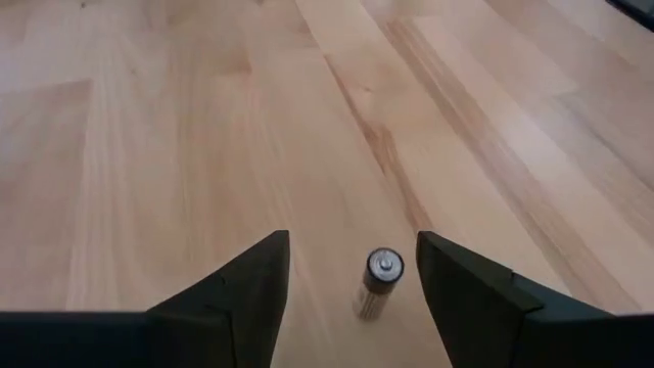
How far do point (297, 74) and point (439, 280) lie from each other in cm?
15.3

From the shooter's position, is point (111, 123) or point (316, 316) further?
point (111, 123)

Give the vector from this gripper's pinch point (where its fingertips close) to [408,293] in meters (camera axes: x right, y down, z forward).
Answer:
(0.020, 0.022, 0.018)

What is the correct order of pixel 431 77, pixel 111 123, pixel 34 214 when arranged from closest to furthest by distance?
pixel 34 214 < pixel 111 123 < pixel 431 77

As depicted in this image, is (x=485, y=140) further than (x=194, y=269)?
Yes

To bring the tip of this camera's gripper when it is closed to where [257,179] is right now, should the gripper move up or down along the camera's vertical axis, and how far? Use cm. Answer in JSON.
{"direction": "up", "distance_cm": 2.3}

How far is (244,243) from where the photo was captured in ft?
0.454

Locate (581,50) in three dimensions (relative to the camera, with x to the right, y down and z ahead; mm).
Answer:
(168, -91, 218)

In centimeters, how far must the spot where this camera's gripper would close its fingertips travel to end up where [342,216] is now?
3.8

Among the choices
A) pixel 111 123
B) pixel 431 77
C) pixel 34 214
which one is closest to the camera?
pixel 34 214

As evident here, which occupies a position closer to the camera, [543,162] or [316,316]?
[316,316]

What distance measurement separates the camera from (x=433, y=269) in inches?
3.67

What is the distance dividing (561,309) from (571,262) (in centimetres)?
9.7

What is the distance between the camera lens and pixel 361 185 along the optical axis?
0.510 feet

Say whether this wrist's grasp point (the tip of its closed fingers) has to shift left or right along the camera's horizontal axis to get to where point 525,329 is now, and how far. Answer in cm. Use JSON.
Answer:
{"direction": "right", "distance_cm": 2.5}

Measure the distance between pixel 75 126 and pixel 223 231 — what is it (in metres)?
0.109

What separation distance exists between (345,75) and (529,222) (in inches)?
4.99

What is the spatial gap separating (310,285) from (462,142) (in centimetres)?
10.7

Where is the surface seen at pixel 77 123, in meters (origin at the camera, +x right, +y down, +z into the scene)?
(-0.135, -0.034, 0.175)

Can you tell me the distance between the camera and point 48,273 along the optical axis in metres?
0.130

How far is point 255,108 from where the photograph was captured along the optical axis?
18.3 centimetres

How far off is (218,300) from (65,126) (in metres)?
0.173

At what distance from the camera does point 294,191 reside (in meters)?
0.153

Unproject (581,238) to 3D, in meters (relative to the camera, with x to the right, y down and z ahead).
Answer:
(0.109, 0.022, 0.141)

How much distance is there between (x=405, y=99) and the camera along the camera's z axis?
18.8 centimetres

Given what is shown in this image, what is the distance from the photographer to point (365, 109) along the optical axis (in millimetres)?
184

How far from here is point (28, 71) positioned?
19.8 cm
